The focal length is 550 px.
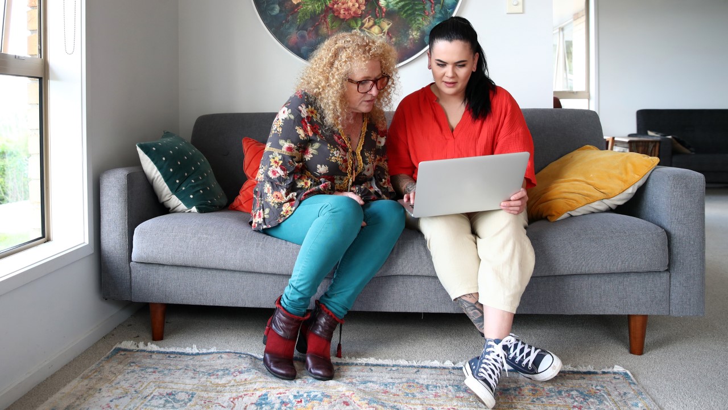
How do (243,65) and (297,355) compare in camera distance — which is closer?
(297,355)

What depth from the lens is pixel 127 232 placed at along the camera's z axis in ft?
6.04

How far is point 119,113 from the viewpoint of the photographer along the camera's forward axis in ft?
6.81

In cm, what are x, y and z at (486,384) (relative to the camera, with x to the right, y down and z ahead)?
(32, 47, 144)

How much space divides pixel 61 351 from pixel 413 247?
1.11 meters

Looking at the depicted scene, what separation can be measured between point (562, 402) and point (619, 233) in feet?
1.88

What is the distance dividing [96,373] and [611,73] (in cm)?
582

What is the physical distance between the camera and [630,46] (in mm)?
5898

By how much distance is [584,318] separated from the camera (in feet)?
6.86

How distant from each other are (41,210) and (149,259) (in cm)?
39

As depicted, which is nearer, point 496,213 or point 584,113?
point 496,213

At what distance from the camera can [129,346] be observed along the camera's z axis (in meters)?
1.78

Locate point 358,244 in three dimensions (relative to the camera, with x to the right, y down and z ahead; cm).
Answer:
(-2, 12, 168)

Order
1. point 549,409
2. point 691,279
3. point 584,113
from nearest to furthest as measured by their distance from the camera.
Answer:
point 549,409 < point 691,279 < point 584,113

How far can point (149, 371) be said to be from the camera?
160 cm

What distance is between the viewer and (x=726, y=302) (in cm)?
224

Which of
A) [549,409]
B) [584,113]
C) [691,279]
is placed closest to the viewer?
[549,409]

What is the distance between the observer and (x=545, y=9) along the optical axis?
8.41 feet

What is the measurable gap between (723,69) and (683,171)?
17.0 feet

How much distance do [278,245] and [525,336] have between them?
897 mm

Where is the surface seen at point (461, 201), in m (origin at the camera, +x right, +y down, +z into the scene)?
(0.28, -0.01, 1.58)

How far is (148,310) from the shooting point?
2.16m

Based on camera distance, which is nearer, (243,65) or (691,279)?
(691,279)
